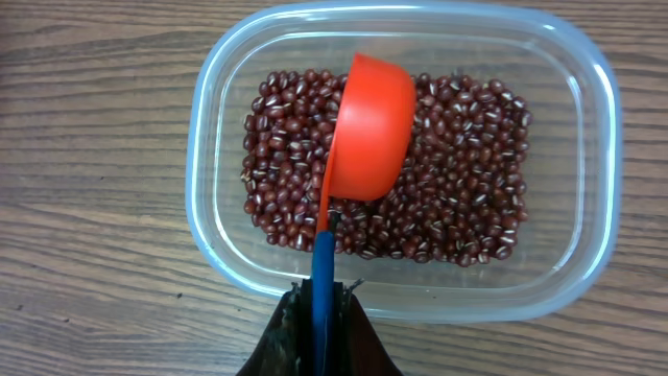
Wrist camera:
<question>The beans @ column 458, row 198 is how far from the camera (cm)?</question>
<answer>16.8 cm.</answer>
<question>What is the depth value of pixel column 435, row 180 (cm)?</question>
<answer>17.1 cm.</answer>
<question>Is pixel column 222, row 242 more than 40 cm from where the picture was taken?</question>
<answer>No.</answer>
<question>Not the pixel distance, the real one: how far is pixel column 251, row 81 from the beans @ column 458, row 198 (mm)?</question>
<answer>139 mm.</answer>
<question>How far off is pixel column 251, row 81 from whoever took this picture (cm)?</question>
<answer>20.9 cm.</answer>
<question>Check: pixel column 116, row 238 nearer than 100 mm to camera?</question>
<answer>No.</answer>
